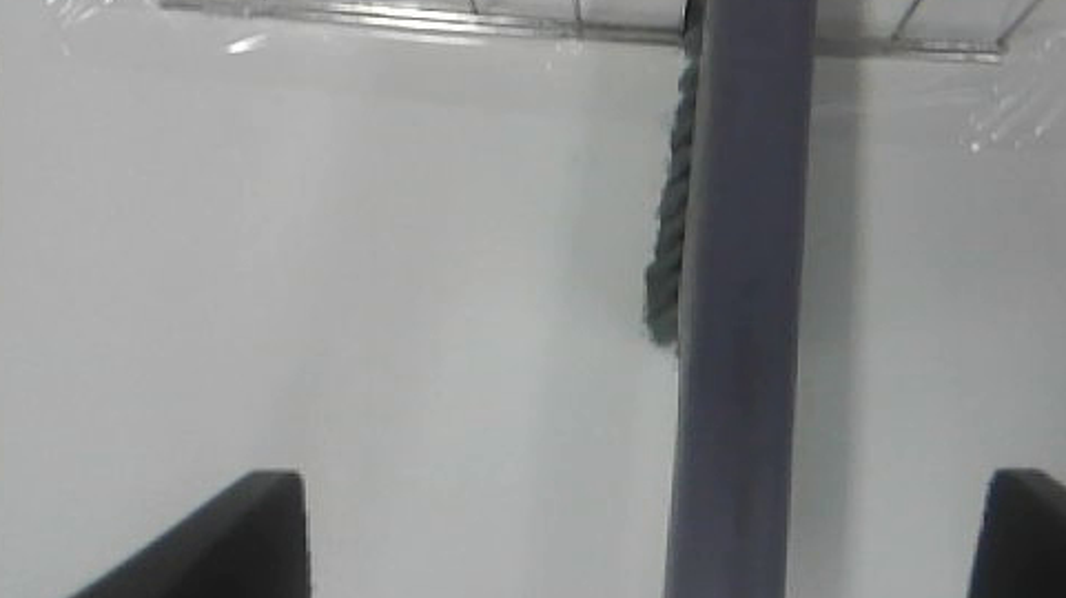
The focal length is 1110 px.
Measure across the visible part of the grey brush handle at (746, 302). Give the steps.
Physical span ≈ 2.8 cm
Edges: (683, 299), (796, 306)
Span in pixels = √((796 − 683)² + (306 − 299)²) = 113 px
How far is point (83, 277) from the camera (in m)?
0.382
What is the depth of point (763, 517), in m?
0.251
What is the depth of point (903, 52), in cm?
38.2
